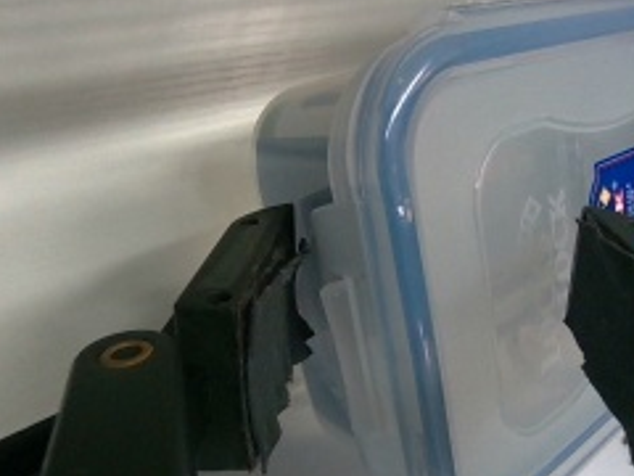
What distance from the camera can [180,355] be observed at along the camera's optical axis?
0.244ft

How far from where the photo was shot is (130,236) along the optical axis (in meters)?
0.14

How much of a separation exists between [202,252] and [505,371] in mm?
81

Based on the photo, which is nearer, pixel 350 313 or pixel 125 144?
pixel 350 313

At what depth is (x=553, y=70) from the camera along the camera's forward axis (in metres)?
0.09

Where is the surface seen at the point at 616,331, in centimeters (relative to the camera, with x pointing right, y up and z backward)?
(4.5, -1.4, -8.2)

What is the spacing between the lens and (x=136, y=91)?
0.525 feet

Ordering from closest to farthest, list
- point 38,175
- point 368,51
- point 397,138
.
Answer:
point 397,138
point 38,175
point 368,51

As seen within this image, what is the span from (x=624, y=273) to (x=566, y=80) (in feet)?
0.11

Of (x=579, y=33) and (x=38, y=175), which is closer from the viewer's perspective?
(x=579, y=33)

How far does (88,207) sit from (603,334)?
0.12m

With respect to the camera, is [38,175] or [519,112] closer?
[519,112]

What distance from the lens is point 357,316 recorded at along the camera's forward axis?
0.09 meters

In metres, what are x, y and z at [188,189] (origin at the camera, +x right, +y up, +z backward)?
(-0.032, 0.013, -0.152)

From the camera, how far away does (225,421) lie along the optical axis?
7.7cm

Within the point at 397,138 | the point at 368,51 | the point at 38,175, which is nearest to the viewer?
the point at 397,138

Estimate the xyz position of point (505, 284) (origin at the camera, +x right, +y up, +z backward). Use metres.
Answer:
(0.031, -0.008, -0.091)

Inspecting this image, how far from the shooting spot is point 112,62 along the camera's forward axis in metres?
0.16

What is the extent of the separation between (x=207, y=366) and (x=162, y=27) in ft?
0.42

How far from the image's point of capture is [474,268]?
0.287 feet

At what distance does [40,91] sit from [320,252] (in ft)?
0.32

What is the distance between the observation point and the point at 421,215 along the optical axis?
81 millimetres
